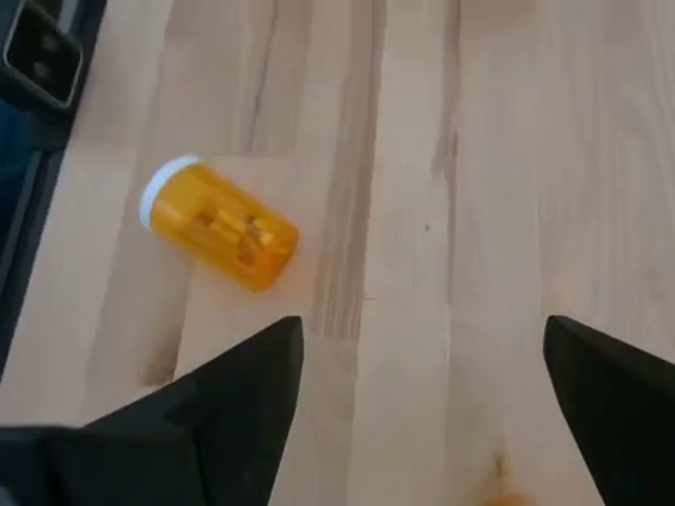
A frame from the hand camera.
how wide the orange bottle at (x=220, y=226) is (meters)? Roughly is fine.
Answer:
0.04 meters
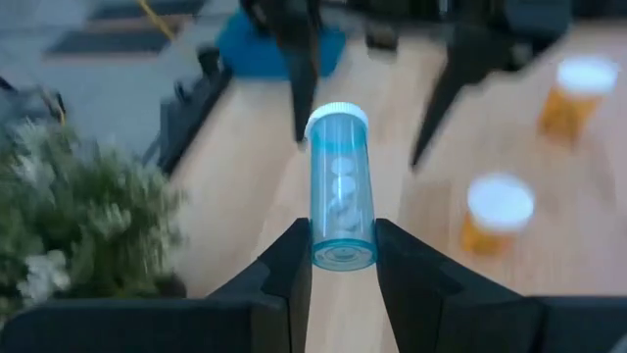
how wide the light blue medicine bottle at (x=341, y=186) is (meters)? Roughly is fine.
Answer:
0.02 meters
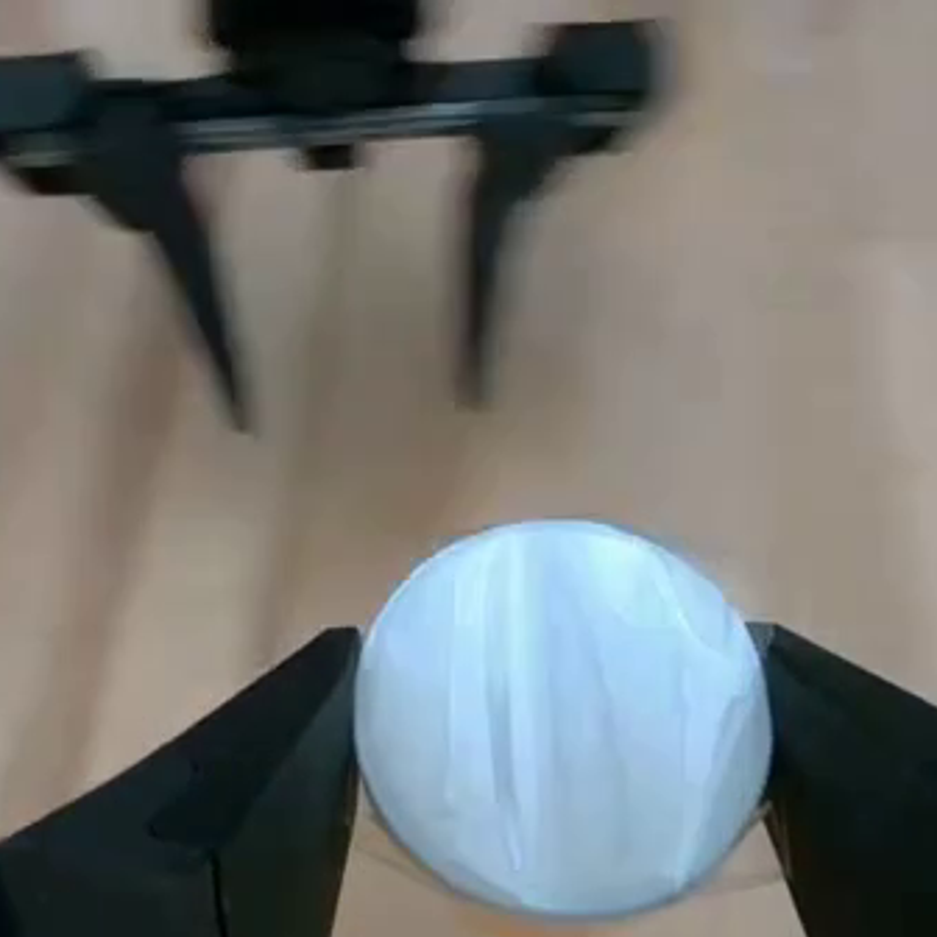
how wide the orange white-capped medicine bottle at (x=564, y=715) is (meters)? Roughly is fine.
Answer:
0.04 meters
